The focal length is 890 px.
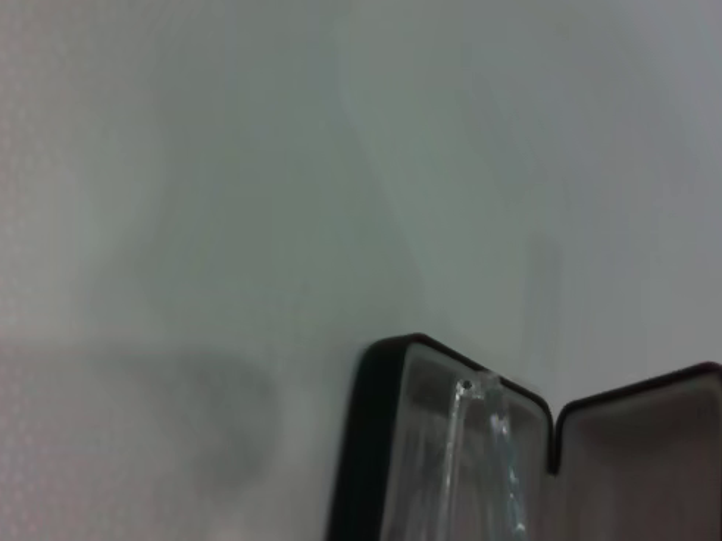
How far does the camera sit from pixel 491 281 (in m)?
0.247

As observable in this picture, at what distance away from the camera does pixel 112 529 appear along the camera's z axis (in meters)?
0.157

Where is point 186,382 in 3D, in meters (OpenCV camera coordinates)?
(-0.034, 0.022, 0.172)

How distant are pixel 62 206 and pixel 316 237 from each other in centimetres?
6.2

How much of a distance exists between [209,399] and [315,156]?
64mm

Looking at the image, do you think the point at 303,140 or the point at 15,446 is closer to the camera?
the point at 15,446

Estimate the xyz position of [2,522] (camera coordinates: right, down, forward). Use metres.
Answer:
(-0.058, 0.041, 0.144)

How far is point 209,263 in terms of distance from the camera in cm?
18.1

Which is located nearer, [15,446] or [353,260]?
[15,446]

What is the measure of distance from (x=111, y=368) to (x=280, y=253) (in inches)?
1.91

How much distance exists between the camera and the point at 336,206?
210 millimetres

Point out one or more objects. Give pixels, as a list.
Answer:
- clear glasses (485, 491)

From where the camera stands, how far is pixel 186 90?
0.602 ft

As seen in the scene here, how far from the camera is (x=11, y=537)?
14.4 cm

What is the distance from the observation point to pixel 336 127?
21.3 cm

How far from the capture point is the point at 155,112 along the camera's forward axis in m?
0.177
